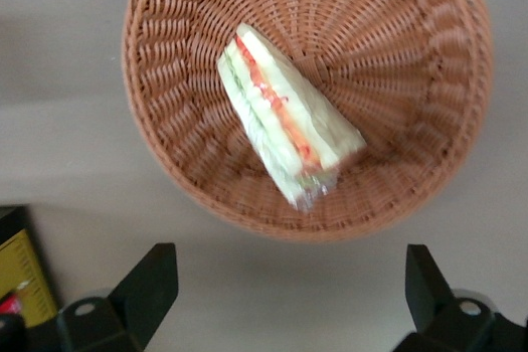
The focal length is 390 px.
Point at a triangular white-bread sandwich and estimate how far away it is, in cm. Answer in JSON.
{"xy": [289, 119], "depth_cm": 27.3}
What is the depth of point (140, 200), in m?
0.413
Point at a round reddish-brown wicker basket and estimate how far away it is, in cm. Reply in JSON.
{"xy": [421, 10], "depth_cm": 32.0}
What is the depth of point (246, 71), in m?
0.305
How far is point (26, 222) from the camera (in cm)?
42.9
